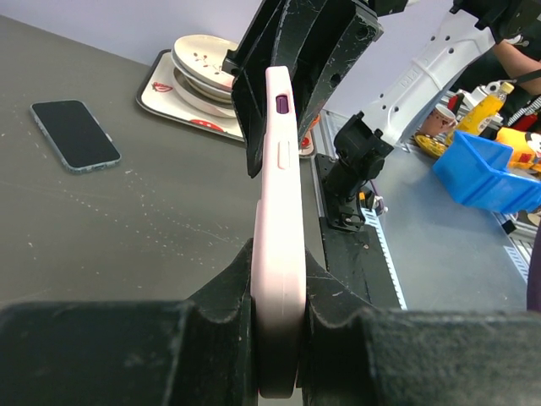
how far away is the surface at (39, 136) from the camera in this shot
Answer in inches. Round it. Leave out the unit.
18
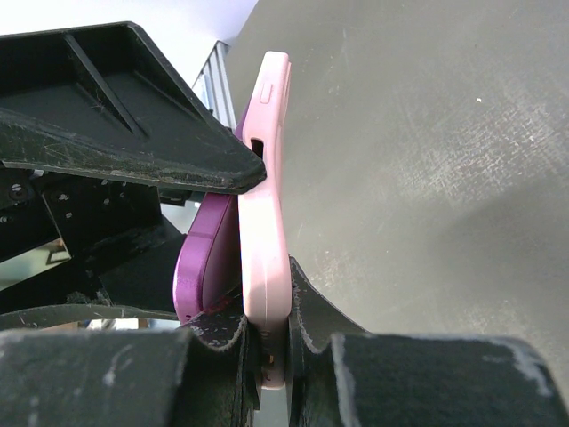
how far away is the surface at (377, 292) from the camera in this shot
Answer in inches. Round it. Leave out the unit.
12
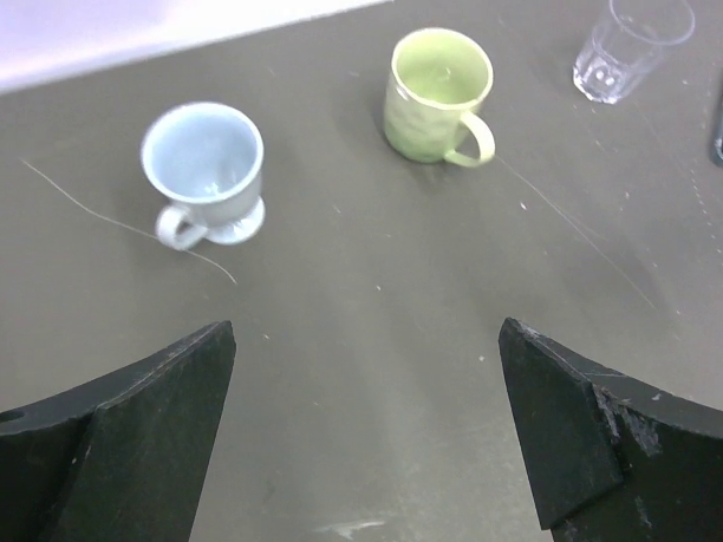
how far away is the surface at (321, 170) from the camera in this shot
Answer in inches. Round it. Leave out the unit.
18
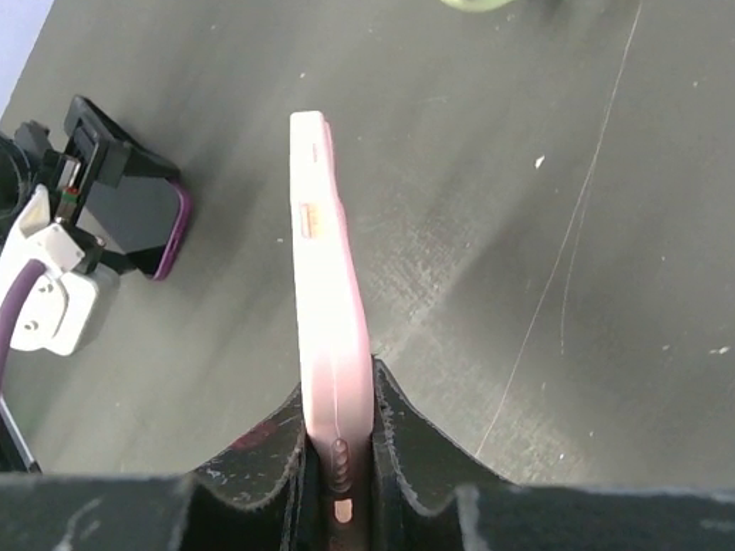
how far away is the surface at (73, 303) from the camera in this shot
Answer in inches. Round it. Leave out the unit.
10
